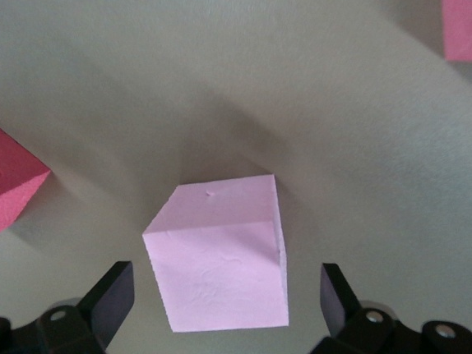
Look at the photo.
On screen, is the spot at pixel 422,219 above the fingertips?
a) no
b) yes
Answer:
b) yes
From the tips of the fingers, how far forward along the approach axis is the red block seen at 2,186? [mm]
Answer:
20 mm.
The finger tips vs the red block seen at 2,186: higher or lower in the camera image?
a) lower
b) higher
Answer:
a) lower
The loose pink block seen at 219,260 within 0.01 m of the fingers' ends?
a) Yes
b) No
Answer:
b) No
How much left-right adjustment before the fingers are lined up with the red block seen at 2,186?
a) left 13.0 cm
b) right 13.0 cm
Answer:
a) left 13.0 cm
